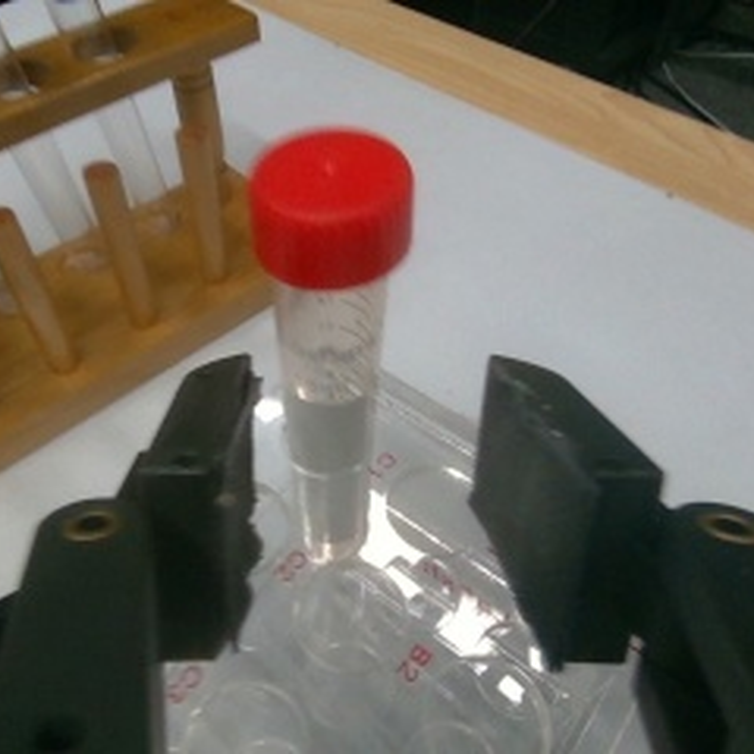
Operator: From this photo, how wide is the red cap, in cm?
Robot: 1.9 cm.
Operator: Please report the distance between the lens and the red cap. Use cm.
Robot: 8.2 cm.
